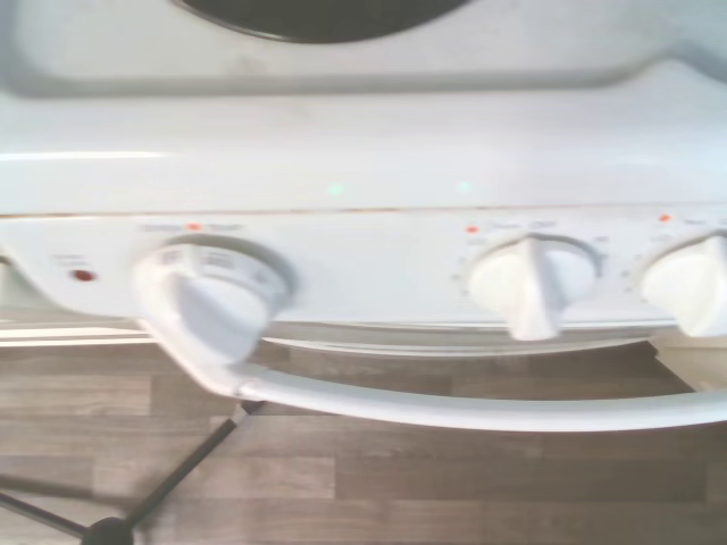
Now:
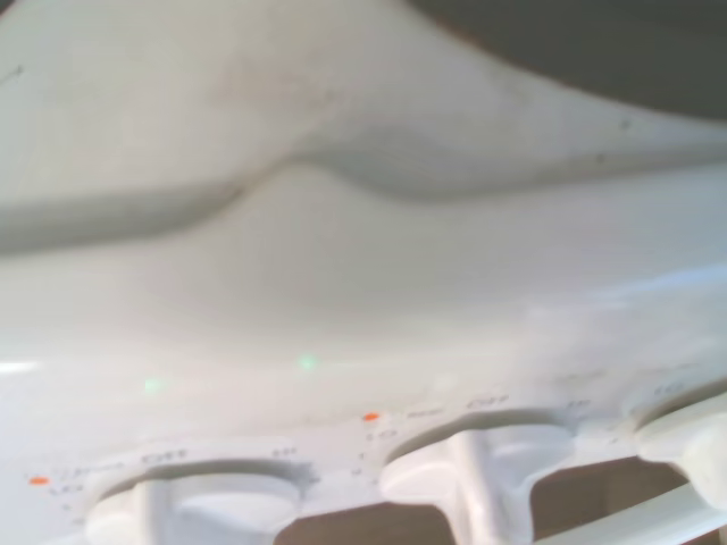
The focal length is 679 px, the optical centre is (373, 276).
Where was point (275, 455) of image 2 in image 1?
[595, 240]
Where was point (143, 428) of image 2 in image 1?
[553, 194]
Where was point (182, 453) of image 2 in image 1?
[553, 224]
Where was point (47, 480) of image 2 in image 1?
[477, 230]
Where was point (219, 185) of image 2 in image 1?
[612, 68]
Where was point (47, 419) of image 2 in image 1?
[515, 178]
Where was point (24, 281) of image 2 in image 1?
[528, 100]
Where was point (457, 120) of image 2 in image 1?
out of view
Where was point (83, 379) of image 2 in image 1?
[545, 155]
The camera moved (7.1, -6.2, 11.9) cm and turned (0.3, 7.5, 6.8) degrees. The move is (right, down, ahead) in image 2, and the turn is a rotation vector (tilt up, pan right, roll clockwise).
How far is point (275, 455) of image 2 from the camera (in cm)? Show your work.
In image 1: (595, 240)
Lens distortion: small
Without the rotation = (595, 240) rotated by (-0.3, -7.5, -6.8) degrees = (495, 225)
Parallax in y = 225 - 455 = -230 px
Pixels from centre = 225 - 276 = -51 px
Depth = (focal length × move down - pixels from centre × move ahead) / parallax = (679 × (-6.2) - (-51) × 11.9) / (-230) = (-4209.8 - (-606.9)) / (-230) = -3602.9 / (-230) = 15.7 cm
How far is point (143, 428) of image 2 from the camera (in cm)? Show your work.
In image 1: (553, 194)
Lens distortion: small
Without the rotation = (553, 194) rotated by (-0.3, -7.5, -6.8) degrees = (450, 185)
Parallax in x = 450 - 143 = 307 px
Pixels from centre = 450 - 373 = 77 px
Depth = (focal length × move right - pixels from centre × move ahead) / parallax = (679 × 7.1 - 77 × 11.9) / 307 = (4820.9 - 916.3) / 307 = 3904.6 / 307 = 12.7 cm
